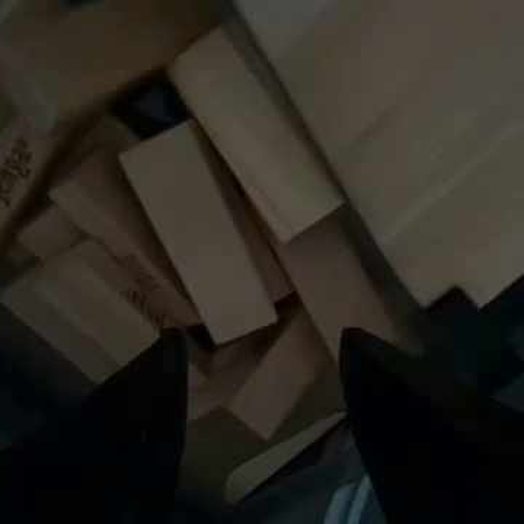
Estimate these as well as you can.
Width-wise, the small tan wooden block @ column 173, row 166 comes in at 25 millimeters.
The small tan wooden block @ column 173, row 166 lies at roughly 149 millimeters from the camera.
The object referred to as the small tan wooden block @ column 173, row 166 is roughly 72 millimeters long.
